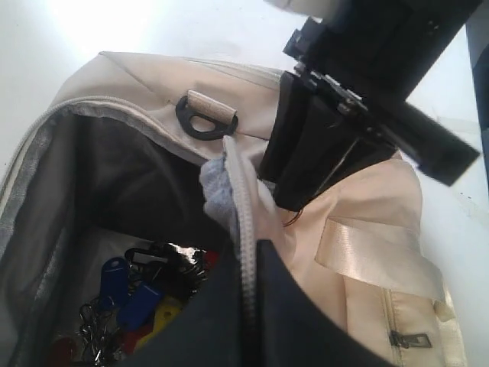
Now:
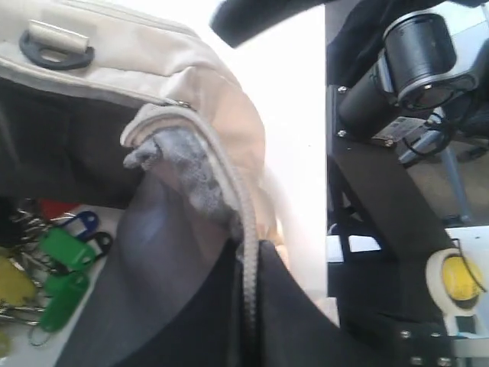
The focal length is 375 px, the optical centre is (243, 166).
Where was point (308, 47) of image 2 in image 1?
[459, 88]
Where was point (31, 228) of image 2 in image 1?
[200, 281]
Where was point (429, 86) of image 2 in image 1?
out of view
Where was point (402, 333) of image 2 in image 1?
out of view
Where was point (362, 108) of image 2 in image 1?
out of view
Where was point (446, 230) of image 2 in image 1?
out of view
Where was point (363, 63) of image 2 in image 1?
out of view
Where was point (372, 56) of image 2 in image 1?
out of view
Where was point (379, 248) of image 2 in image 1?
out of view
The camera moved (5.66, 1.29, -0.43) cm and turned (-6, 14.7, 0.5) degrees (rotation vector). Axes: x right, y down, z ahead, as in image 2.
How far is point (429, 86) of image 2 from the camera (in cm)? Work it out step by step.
In image 1: out of view, so can't triangulate
Estimated depth: about 39.4 cm
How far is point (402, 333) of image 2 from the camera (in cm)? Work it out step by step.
In image 1: out of view, so can't triangulate
Estimated depth: about 40.7 cm
